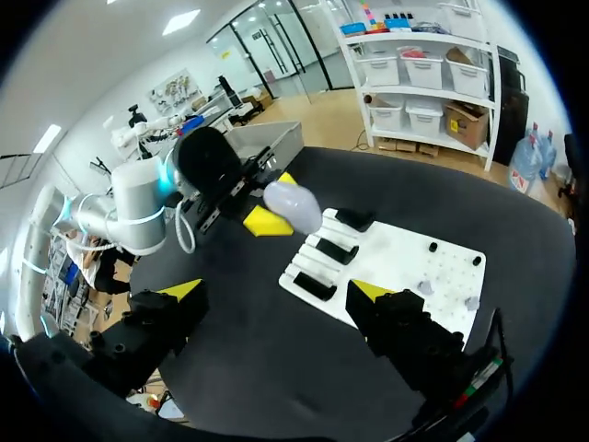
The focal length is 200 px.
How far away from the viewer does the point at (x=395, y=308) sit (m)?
~0.063 m
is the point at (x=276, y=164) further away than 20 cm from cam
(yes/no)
yes
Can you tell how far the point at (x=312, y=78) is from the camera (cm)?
~298.5 cm
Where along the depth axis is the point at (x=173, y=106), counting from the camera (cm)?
~322.3 cm
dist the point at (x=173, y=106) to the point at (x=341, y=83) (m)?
~3.443 m
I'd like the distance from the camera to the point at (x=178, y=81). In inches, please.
~119.2 in
